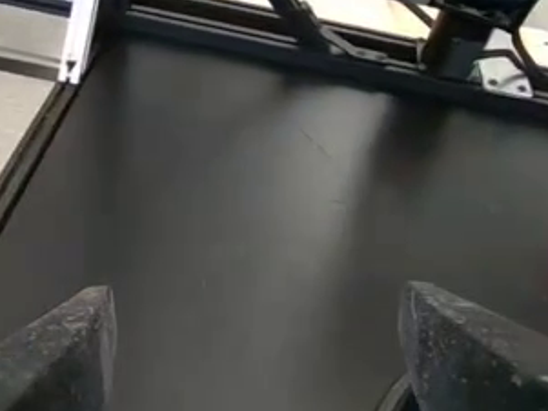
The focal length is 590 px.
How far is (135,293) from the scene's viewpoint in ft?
1.362

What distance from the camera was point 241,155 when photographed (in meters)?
0.531

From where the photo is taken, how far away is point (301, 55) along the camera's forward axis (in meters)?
0.627

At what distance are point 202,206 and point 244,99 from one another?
0.496ft

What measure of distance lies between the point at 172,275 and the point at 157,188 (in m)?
0.089

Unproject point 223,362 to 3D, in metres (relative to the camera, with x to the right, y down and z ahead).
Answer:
(-0.035, 0.106, 0.394)

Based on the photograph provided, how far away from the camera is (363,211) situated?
516 mm

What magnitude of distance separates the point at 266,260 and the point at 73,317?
377mm

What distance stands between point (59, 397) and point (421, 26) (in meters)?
0.711

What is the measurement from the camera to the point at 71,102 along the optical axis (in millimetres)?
537

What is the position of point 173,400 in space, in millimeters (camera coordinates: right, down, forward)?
(-64, 125, 369)

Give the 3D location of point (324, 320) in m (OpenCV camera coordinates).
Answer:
(0.035, 0.084, 0.434)

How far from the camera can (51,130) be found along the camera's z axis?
504mm

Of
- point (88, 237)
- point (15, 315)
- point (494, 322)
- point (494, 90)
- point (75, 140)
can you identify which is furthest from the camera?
point (494, 90)

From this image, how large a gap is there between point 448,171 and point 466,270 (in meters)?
0.114

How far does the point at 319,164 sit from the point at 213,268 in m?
0.156

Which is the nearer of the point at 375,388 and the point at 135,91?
the point at 375,388

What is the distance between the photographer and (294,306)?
437 millimetres

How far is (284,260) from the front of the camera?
0.462m

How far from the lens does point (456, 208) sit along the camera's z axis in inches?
21.28

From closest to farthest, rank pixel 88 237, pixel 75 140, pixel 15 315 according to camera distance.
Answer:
1. pixel 15 315
2. pixel 88 237
3. pixel 75 140

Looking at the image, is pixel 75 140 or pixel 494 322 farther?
pixel 75 140
